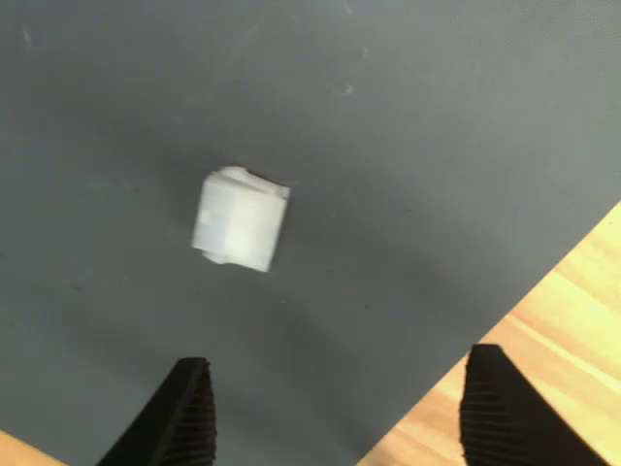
At what distance from the camera does the spot at (404, 87) appear? [mm] Leave out the unit.
Answer:
166
Find the distance between the spot at (422, 188) and the spot at (178, 349). [mm] Leave out the unit.
Answer:
103
At what distance from the camera does the spot at (17, 434) appear? [mm] Leave out the unit.
Answer:
234
Could you check which is nearer to the camera, the spot at (88, 327) or the spot at (422, 188)?
Answer:
spot at (422, 188)
Distance of the spot at (404, 87) relative to the spot at (17, 434)? [mm] Leave out the unit.
Answer:
197
Is the spot at (178, 349) set back farther from the camera than the spot at (477, 148)?
Answer:
Yes.
Can you tell how far the spot at (61, 148) is from the camera? [mm] Leave out the unit.
Answer:
182
